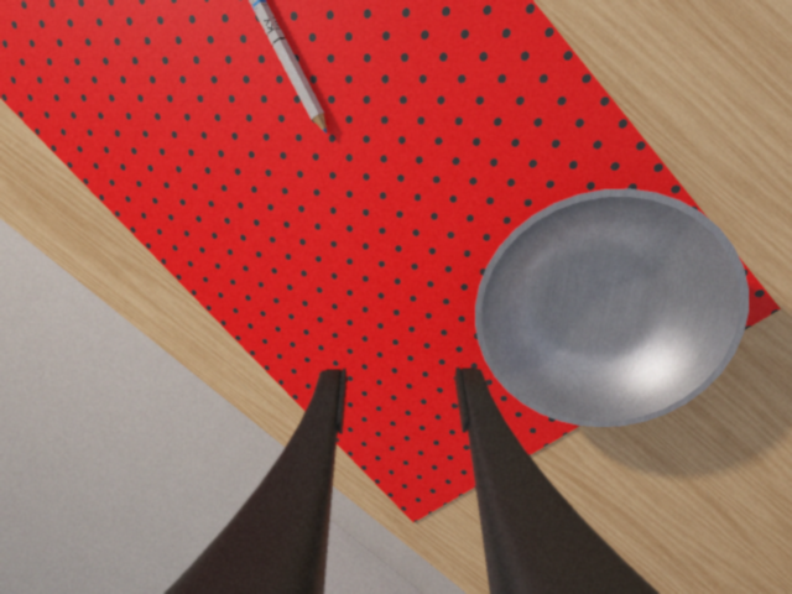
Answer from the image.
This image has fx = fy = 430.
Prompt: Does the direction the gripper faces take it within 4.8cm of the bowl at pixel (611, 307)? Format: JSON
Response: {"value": false}

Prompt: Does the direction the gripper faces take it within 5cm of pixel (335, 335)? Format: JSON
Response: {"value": false}

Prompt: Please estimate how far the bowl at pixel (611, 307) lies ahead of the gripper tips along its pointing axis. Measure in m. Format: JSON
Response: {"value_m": 0.080}

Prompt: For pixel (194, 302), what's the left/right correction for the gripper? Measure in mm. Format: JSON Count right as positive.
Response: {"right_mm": -125}

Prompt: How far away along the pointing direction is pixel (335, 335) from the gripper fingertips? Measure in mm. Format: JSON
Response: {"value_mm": 101}

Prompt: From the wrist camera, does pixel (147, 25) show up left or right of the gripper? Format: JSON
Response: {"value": "left"}

